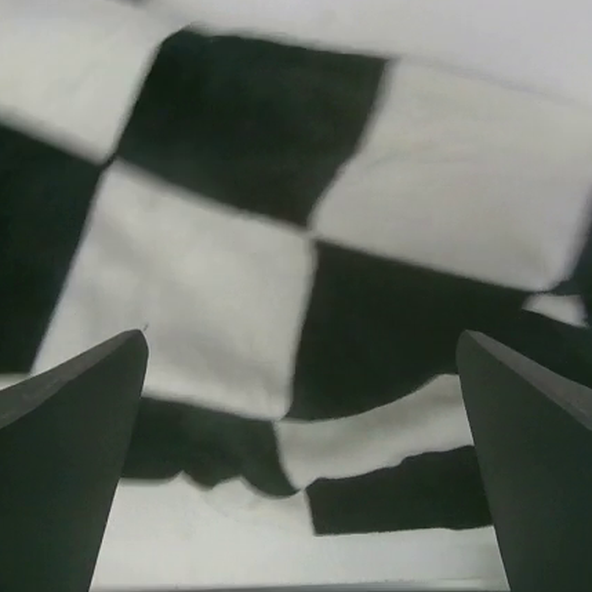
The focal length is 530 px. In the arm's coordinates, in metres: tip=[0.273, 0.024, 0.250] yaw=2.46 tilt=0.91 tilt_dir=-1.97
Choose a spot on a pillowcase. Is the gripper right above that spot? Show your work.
Pillowcase: at (232, 164)
Going straight down, the gripper lands at: (415, 298)
Error right in the picture ≈ -0.126 m
Error up in the picture ≈ 0.095 m
Picture right, in the arm's axes = (cos(yaw), sin(yaw)) = (cos(2.46), sin(2.46)) = (-0.777, 0.630)
Picture up, in the arm's axes = (-sin(yaw), cos(yaw)) = (-0.630, -0.777)
Move = error right × picture right + error up × picture up = -0.126 × (-0.777, 0.630) + 0.095 × (-0.630, -0.777) = (0.038, -0.153) m
Target = tip + move = (0.273, 0.024) + (0.038, -0.153) = (0.311, -0.129) m
Length of the move = √(0.038² + (-0.153)²) = 0.158 m
Lined up (within 0.02 m)? 0.158 ≥ 0.02, so no
